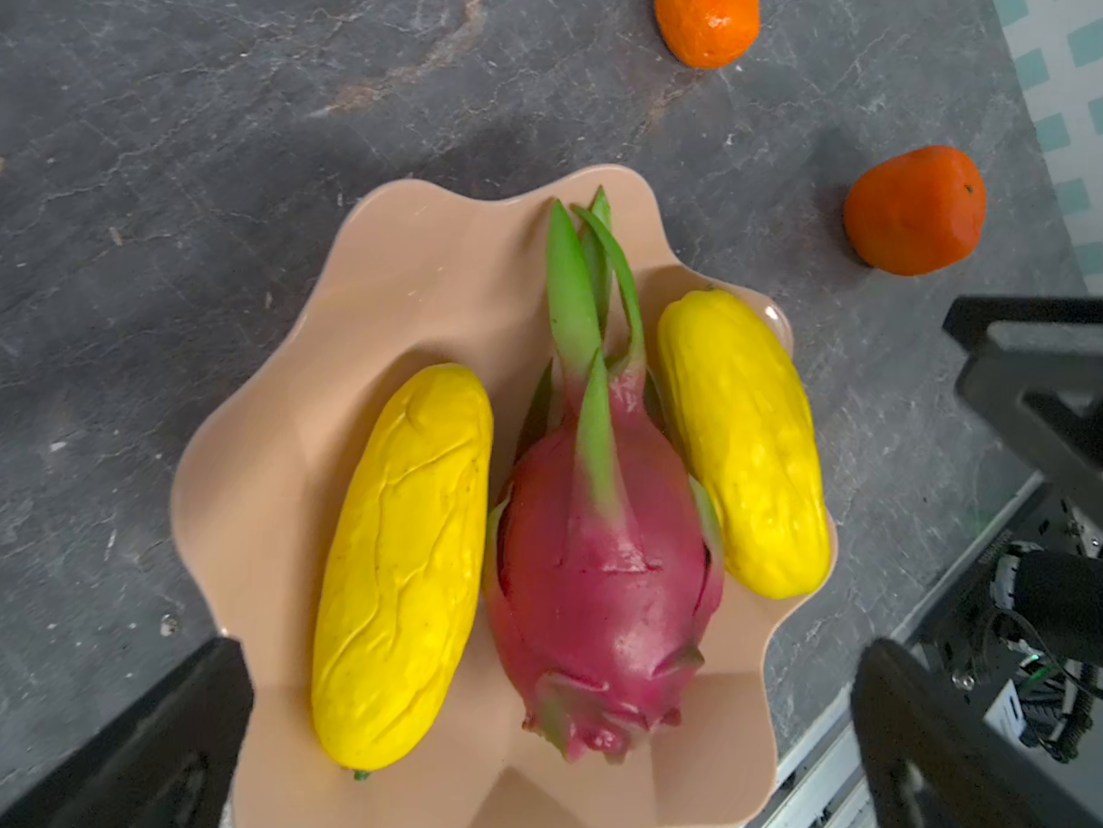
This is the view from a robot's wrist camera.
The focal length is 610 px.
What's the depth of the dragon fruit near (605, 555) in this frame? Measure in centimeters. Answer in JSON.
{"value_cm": 19.7}
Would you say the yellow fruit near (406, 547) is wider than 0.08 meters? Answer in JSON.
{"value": false}
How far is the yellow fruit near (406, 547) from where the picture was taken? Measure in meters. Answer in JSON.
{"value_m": 0.193}
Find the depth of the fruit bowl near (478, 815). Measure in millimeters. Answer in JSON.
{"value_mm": 212}
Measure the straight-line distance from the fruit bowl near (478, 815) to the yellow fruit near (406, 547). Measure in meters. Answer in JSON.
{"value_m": 0.098}
